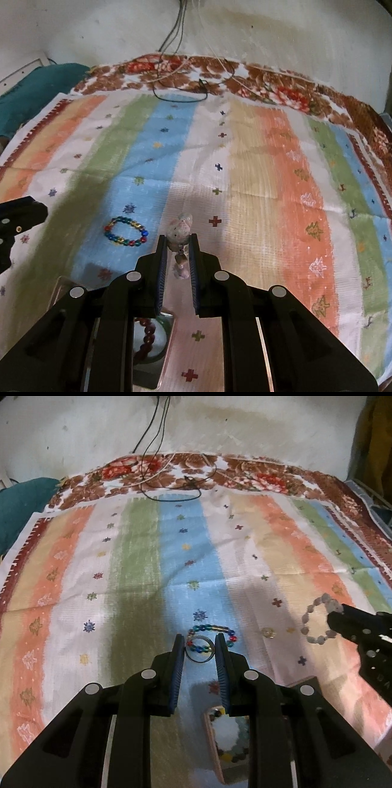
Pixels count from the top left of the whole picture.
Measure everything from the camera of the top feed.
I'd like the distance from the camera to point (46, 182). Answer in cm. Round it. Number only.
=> 31
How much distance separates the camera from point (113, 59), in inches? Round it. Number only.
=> 28
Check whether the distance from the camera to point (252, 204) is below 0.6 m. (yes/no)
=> yes
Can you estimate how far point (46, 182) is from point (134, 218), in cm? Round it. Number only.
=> 24
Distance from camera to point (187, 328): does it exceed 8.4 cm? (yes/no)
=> yes
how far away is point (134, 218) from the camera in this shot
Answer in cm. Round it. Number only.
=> 28
